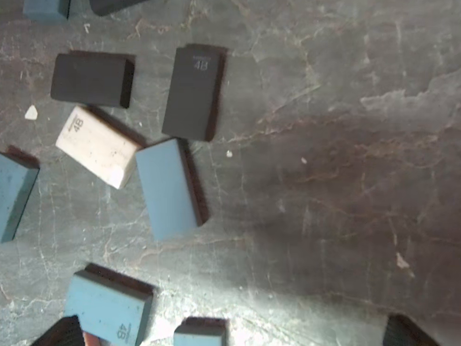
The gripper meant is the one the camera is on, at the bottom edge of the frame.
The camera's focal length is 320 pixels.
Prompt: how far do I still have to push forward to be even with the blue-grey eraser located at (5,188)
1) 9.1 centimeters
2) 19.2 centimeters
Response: 1) 9.1 centimeters

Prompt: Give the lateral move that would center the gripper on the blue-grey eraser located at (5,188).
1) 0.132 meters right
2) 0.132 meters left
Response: 2) 0.132 meters left

